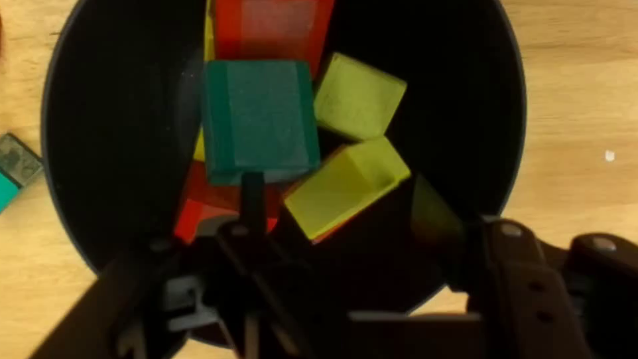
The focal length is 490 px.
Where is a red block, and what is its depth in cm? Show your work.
Position in the image: (278, 20)
Opposite edges: (212, 7), (328, 28)
Apparent size = √((328 − 212)² + (28 − 7)²) = 118 px
Actual size ≈ 4.1 cm
Distance from the camera = focal length × actual size / apparent size = 490 × 4.1 / 118 = 17.0 cm
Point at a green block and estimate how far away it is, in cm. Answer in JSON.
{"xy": [262, 121], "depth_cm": 16.4}
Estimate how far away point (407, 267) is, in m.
0.204
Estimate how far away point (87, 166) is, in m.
0.187
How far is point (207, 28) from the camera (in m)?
0.192
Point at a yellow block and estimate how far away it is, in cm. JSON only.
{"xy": [340, 191], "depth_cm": 19.4}
